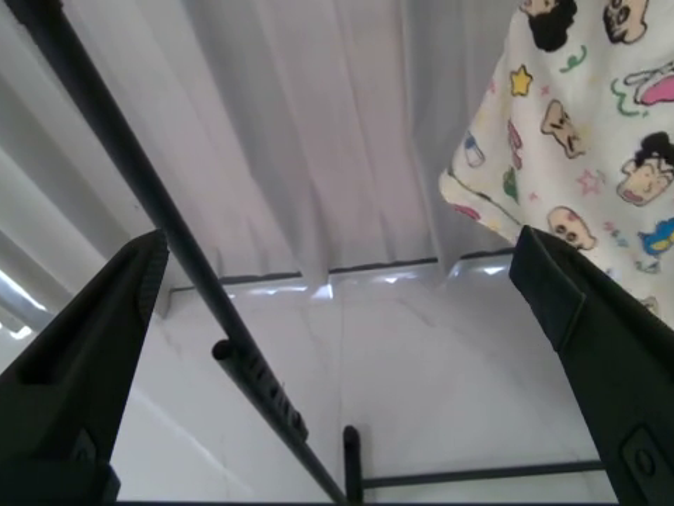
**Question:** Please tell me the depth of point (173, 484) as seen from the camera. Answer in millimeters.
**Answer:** 1103 millimeters.

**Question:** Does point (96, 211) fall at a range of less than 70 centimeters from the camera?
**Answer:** No.

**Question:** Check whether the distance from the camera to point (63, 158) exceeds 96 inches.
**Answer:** No.

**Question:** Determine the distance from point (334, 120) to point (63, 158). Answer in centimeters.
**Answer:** Approximately 67.7 centimeters.

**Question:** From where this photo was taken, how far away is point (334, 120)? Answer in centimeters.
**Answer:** 105.9 centimeters from the camera.

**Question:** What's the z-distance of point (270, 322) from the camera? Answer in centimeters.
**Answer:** It's about 137.8 centimeters away.

